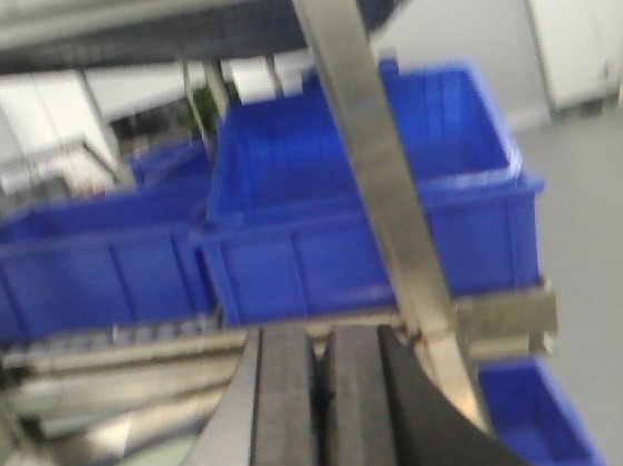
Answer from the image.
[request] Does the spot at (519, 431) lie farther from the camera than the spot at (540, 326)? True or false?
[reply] True
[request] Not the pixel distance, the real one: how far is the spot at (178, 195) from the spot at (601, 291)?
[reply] 175.2 cm
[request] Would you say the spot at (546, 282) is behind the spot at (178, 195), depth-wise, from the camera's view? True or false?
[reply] False
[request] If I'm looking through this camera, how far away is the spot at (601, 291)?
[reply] 212.7 cm
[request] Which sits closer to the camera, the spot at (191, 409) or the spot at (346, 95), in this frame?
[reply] The spot at (346, 95)
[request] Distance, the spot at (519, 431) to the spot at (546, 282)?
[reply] 72.2 cm
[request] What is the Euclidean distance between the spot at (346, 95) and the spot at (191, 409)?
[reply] 45.7 cm
